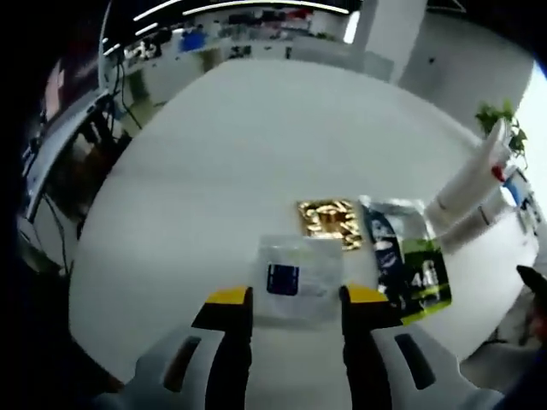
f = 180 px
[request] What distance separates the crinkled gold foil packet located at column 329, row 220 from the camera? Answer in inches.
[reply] 7.6
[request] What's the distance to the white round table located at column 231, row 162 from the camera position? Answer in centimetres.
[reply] 22.7
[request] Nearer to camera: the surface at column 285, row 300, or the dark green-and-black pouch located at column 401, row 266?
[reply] surface at column 285, row 300
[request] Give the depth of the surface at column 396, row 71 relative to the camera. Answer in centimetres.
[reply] 170.4
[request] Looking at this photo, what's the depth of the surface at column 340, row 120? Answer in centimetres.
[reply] 32.7
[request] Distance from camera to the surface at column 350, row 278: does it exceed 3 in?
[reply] yes
